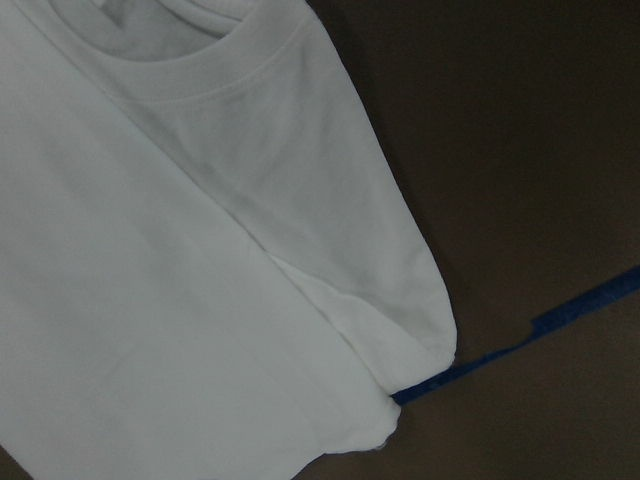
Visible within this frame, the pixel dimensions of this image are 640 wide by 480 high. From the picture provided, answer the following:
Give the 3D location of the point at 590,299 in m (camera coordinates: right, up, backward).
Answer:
(0.127, -0.029, -0.217)

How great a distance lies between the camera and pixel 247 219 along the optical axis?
251mm

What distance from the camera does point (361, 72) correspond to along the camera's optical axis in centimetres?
21.7

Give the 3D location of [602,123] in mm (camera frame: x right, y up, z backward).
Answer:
(121, 49, -198)

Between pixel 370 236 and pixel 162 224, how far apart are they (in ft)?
0.391

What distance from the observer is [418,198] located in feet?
0.741

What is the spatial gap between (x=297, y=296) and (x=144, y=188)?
0.106 metres

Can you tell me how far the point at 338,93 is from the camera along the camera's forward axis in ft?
0.727

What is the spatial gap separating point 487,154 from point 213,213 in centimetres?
14.4

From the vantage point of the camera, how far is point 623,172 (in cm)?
20.1

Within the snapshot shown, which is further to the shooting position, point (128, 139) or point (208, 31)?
point (128, 139)

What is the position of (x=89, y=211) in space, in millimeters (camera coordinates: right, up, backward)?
(-137, 16, -274)

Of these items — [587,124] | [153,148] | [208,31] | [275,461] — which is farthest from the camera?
[275,461]

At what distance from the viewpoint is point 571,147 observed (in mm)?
203

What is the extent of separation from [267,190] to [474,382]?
149mm

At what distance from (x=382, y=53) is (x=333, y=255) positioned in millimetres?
102

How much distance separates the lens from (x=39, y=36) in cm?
25.2

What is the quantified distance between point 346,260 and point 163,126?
12.2 centimetres

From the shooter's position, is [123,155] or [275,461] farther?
[275,461]

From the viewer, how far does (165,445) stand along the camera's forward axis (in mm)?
309

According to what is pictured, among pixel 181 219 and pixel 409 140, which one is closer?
pixel 409 140

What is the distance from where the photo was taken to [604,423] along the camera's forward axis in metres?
0.231

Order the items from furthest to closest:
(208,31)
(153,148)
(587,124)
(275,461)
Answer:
1. (275,461)
2. (153,148)
3. (208,31)
4. (587,124)
